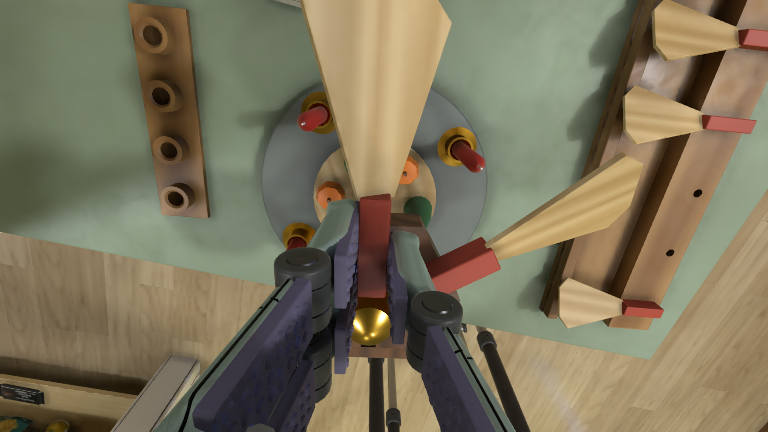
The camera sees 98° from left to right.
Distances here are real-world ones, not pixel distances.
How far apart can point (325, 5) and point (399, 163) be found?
57 mm

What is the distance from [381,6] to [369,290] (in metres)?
0.102

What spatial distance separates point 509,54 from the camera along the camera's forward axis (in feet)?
1.045

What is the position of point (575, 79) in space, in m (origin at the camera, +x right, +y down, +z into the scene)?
(0.185, -0.132, 0.327)

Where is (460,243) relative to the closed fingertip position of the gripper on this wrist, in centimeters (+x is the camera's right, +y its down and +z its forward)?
(8.8, 0.9, 23.8)

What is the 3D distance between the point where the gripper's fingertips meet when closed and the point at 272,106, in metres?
0.262

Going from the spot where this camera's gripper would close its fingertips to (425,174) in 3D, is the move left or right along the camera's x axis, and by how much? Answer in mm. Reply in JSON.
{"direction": "right", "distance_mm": 44}

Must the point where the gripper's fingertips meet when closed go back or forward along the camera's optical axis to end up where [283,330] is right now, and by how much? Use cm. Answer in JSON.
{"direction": "back", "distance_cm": 6.1}

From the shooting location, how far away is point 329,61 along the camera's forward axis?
0.345ft

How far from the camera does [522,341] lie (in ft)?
4.624

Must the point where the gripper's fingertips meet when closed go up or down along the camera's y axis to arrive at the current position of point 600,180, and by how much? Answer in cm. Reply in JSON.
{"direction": "up", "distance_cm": 3.6}

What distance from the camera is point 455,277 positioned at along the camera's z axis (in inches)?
6.28

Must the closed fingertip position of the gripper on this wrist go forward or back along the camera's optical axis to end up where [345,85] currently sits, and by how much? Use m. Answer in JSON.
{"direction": "back", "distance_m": 0.021}

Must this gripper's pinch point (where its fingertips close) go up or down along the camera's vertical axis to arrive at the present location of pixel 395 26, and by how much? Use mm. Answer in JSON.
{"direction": "up", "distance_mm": 83}

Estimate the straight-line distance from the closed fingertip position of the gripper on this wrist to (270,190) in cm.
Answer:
24.5

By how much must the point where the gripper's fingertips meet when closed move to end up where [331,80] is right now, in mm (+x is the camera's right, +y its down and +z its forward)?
(-12, -64, -24)

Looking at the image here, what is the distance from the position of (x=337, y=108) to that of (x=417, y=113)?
3.3 centimetres

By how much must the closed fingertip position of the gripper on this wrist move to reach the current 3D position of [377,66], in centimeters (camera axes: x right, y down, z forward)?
(0.2, -7.1, -1.8)

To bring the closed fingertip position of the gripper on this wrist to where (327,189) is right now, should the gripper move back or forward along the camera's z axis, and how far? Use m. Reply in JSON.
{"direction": "forward", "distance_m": 0.176}

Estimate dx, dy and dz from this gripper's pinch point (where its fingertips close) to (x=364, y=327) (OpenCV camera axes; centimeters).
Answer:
(-0.4, 3.0, 2.2)
